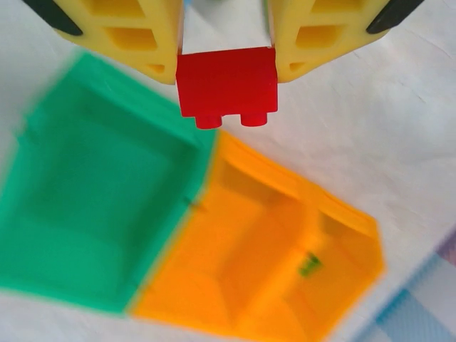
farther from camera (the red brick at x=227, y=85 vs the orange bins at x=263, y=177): the orange bins
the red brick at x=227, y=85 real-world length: 31 mm
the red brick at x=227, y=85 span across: 19 mm
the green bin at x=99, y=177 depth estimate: 267 mm
